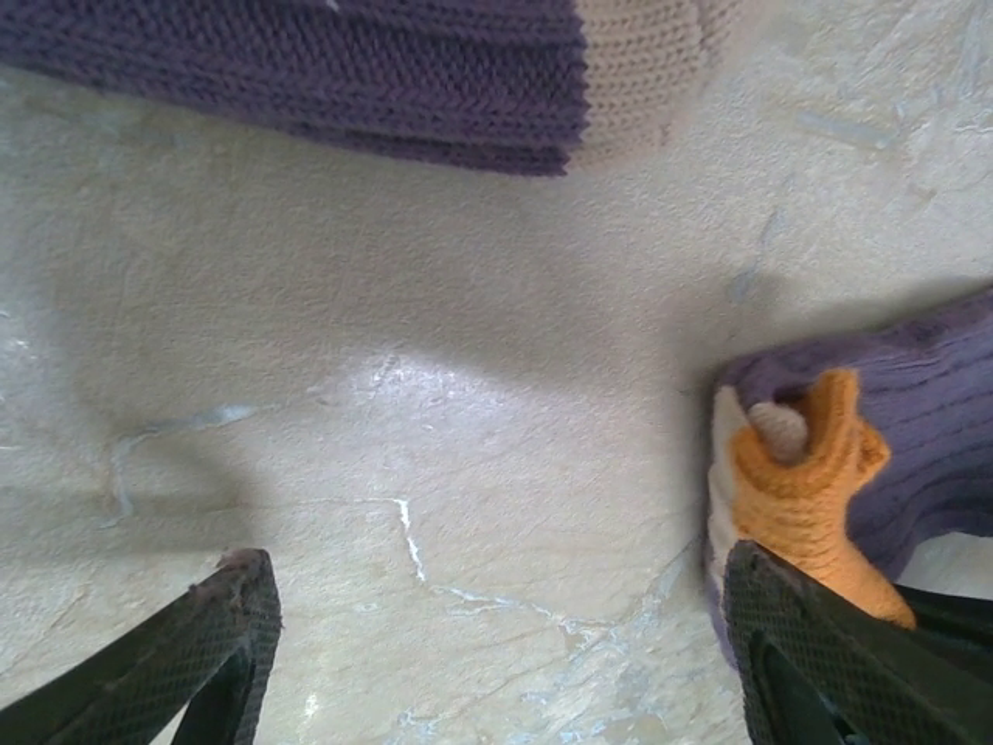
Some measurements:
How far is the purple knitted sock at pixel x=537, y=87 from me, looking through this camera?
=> Estimated at 65 mm.
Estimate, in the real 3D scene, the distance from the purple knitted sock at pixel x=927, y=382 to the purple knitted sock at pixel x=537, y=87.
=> It comes to 129 mm.
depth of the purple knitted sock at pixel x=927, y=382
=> 142 mm from the camera.
